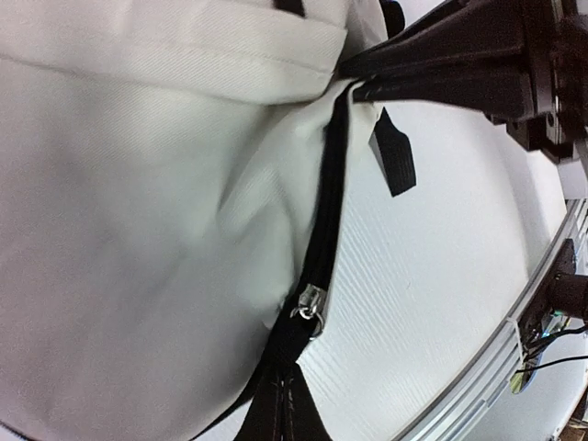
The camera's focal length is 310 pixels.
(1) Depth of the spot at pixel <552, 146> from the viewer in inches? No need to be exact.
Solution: 4 inches
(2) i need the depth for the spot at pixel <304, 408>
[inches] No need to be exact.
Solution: 3 inches
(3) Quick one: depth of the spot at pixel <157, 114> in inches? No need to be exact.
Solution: 7 inches
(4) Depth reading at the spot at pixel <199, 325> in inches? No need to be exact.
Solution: 7 inches
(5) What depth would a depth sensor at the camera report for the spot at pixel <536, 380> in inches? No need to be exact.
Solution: 14 inches
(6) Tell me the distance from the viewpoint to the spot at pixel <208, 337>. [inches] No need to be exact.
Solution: 7 inches
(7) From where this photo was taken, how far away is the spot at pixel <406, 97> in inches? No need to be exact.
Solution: 5 inches
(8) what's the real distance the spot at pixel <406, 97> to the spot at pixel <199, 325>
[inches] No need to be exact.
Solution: 7 inches
